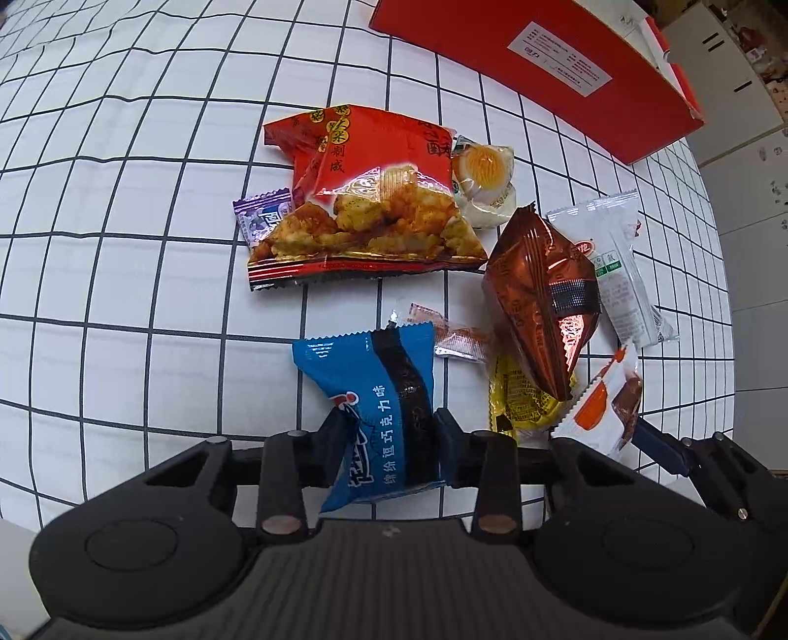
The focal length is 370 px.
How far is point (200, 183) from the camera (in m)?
0.165
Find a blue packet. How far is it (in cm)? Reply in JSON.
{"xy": [377, 394], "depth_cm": 13.7}
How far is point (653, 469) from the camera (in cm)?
24.7
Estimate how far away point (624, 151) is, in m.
0.270
